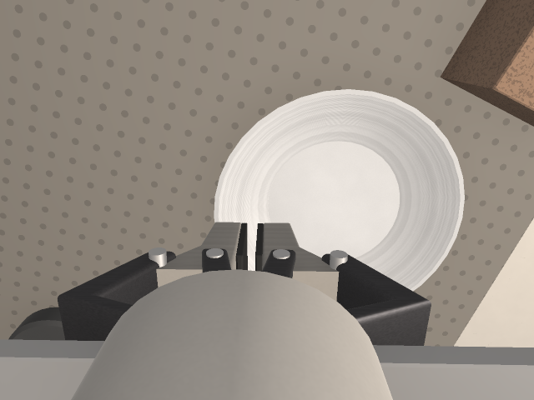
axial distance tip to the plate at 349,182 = 0.159 metres
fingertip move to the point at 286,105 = 0.016 metres right, then 0.032 metres up, then 0.135 metres forward
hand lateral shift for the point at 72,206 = 0.144 metres left
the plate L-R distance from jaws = 0.064 metres right
